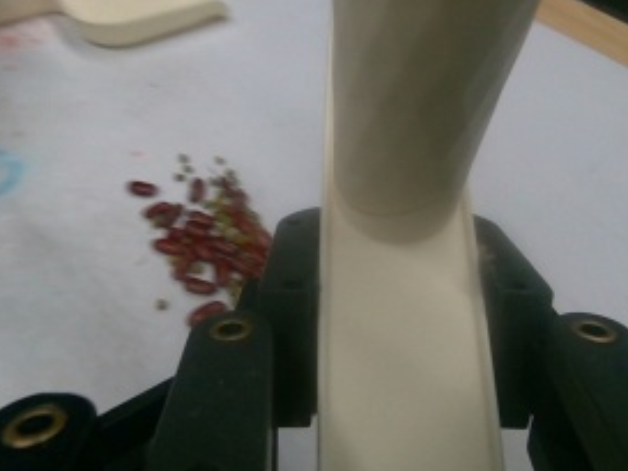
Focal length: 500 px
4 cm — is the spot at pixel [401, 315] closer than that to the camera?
nope
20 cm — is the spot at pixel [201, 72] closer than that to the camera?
nope
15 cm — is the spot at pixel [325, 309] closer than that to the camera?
yep
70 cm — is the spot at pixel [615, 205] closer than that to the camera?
yep
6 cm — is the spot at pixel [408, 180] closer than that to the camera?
nope
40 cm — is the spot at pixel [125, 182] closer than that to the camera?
yep
